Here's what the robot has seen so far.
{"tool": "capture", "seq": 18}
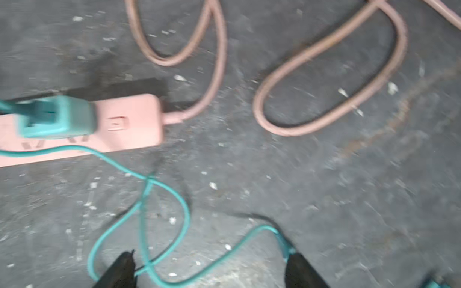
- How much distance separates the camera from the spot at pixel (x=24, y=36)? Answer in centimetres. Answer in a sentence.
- As far as I can tell, the spot at pixel (x=24, y=36) is 23.7 cm from the camera.
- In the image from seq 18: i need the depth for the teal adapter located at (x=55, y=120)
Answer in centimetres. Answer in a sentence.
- The depth at the teal adapter located at (x=55, y=120) is 17.0 cm.
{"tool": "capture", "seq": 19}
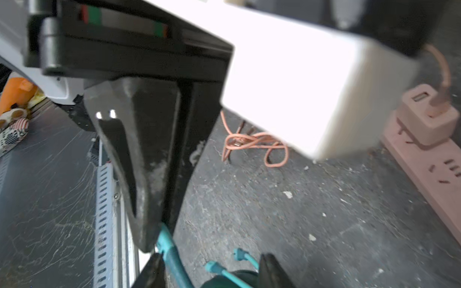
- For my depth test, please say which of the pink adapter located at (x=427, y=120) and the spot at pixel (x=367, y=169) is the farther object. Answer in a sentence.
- Of the pink adapter located at (x=427, y=120) and the spot at pixel (x=367, y=169), the one sitting further away is the spot at pixel (x=367, y=169).
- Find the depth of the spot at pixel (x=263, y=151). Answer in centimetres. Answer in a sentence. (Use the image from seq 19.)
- The range from the camera to the spot at pixel (x=263, y=151) is 36.6 cm.
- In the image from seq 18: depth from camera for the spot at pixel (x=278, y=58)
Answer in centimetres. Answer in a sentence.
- Seen from the camera, the spot at pixel (x=278, y=58) lies at a depth of 24.7 cm.
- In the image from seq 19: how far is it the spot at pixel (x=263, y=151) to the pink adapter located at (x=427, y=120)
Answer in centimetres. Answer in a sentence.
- The pink adapter located at (x=427, y=120) lies at a distance from the spot at pixel (x=263, y=151) of about 18.7 cm.
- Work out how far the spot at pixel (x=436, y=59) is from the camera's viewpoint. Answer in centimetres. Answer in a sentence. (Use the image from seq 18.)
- Along the camera's viewing axis, the spot at pixel (x=436, y=59) is 25.2 cm out.
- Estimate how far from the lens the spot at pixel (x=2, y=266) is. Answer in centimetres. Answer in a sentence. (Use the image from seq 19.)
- The spot at pixel (x=2, y=266) has a depth from the camera of 50.7 cm.
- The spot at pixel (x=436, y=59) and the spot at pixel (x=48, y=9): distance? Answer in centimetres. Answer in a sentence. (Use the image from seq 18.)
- The vector from the spot at pixel (x=436, y=59) to the spot at pixel (x=48, y=9) has a length of 38.8 cm.
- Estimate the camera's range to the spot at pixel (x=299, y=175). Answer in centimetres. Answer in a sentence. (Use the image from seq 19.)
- The range from the camera to the spot at pixel (x=299, y=175) is 33.2 cm.
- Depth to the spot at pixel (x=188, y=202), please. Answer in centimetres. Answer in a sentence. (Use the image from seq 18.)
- From where the picture was taken, the spot at pixel (x=188, y=202) is about 24.9 cm away.
